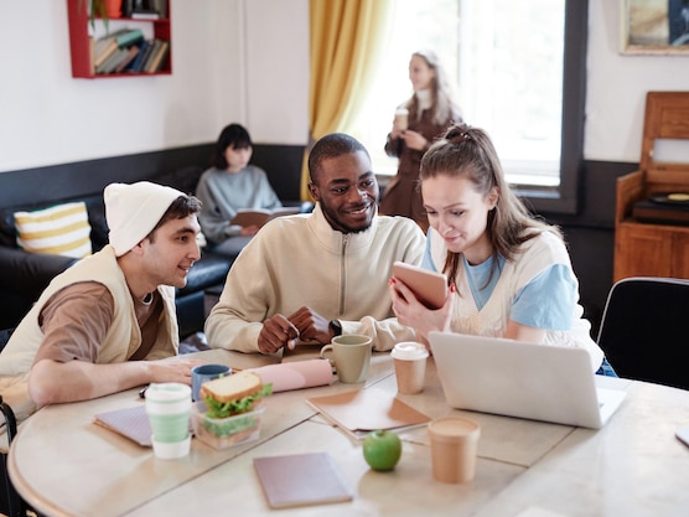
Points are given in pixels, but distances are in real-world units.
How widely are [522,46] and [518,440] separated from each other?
3.89 m

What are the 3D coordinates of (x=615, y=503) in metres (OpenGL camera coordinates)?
(0.45, -0.40, -1.58)

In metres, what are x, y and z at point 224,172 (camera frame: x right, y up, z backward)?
(-0.70, 0.50, -5.60)

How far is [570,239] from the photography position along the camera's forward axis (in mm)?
5229

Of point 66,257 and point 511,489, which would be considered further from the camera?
point 66,257

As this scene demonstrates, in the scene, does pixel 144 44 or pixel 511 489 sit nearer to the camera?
pixel 511 489

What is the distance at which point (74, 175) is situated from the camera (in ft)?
16.9

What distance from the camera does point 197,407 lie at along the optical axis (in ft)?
6.11

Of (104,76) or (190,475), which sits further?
(104,76)

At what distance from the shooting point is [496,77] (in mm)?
5484

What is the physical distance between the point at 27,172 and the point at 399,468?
12.1ft

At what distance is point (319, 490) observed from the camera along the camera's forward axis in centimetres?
163

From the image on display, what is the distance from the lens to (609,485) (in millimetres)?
1649

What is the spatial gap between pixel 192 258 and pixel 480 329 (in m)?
0.75

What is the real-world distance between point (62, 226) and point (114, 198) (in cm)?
242

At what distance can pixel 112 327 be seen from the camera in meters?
2.30

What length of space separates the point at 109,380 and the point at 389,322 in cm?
75

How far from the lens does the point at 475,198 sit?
2277mm

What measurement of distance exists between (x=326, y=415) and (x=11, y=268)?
8.98 ft

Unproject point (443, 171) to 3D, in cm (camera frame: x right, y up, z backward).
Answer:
(23, 21, -227)

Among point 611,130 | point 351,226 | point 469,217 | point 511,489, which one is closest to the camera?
point 511,489

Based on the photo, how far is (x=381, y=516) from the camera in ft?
5.08

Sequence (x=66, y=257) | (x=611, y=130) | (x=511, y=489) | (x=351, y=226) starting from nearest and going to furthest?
1. (x=511, y=489)
2. (x=351, y=226)
3. (x=66, y=257)
4. (x=611, y=130)
